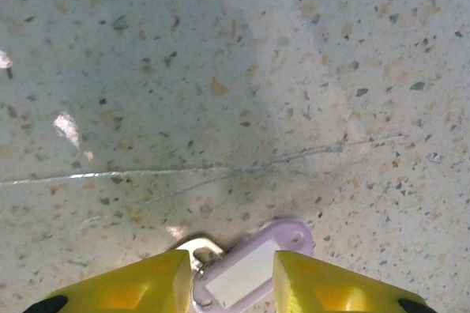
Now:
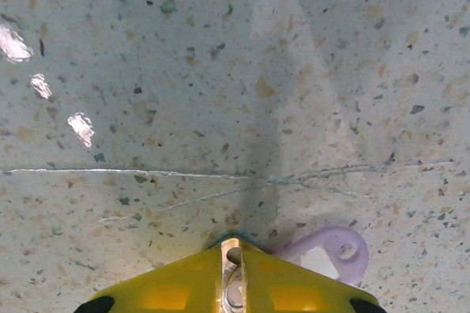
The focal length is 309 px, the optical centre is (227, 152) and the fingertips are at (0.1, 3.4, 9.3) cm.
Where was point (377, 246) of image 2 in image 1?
[344, 218]
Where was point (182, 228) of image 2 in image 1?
[162, 220]
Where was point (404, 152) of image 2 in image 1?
[356, 131]
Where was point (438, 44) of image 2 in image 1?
[372, 32]
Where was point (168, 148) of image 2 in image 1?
[138, 149]
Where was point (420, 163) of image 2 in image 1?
[372, 140]
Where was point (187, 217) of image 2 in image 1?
[165, 210]
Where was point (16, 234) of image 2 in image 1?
[10, 241]
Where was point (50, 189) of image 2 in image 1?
[35, 197]
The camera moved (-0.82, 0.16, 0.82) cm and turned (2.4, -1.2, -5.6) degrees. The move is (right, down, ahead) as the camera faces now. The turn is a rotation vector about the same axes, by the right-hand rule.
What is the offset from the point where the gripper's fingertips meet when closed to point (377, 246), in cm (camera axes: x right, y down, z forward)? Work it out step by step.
Same point in image 1: (344, 218)
Lens distortion: small
Corrected for the turn = (344, 218) rotated by (-2.4, 1.2, 5.6) degrees = (345, 244)
Parallax in x = 345 - 377 = -32 px
Pixels from centre = 345 - 227 = 118 px
Depth = (focal length × move right - pixels from centre × move ahead) / parallax = (309 × (-0.82) - 118 × 0.82) / (-32) = (-253.38 - 96.76) / (-32) = -350.14 / (-32) = 10.9 cm
Right of the camera = (x - centre x) × depth / focal length = (377 - 227) × 10.9 / 309 = 5.3 cm
Down from the camera = (y - centre y) × depth / focal length = (246 - 152) × 10.9 / 309 = 3.3 cm
Offset = (right, down, depth) - fingertips = (5.3, 3.3, 10.9) - (0.1, 3.4, 9.3) = (5.2, -0.1, 1.6) cm
Would closing now pinch that exact spot? no
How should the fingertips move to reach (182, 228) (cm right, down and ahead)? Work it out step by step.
Same point in image 1: (162, 220)
Lens distortion: small
Corrected for the turn = (162, 220) rotated by (-2.4, 1.2, 5.6) degrees = (161, 227)
Parallax in x = 161 - 182 = -21 px
Pixels from centre = 161 - 227 = -66 px
Depth = (focal length × move right - pixels from centre × move ahead) / parallax = (309 × (-0.82) - (-66) × 0.82) / (-21) = (-253.38 - (-54.12)) / (-21) = -199.26 / (-21) = 9.5 cm
Right of the camera = (x - centre x) × depth / focal length = (182 - 227) × 9.5 / 309 = -1.4 cm
Down from the camera = (y - centre y) × depth / focal length = (228 - 152) × 9.5 / 309 = 2.3 cm
Offset = (right, down, depth) - fingertips = (-1.4, 2.3, 9.5) - (0.1, 3.4, 9.3) = (-1.5, -1.1, 0.2) cm
Would closing now pinch that exact spot? maybe
